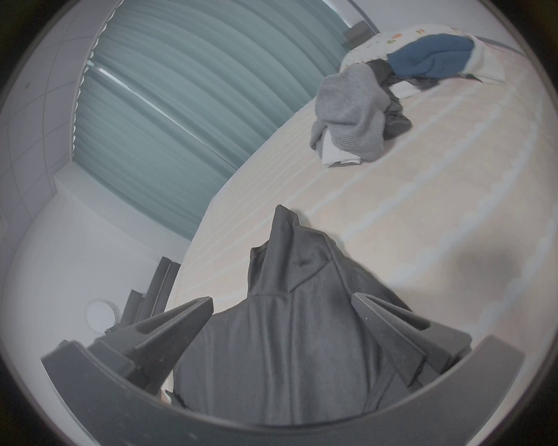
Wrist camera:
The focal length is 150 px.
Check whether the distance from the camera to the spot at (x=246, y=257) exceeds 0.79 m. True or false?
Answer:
false
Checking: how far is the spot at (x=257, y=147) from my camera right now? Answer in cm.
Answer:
134.9
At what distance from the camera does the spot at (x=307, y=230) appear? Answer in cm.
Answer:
18.9
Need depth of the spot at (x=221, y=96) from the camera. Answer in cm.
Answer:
100.8
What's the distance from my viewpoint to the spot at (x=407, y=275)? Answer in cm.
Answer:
10.8
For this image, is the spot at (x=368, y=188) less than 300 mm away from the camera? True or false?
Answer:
true
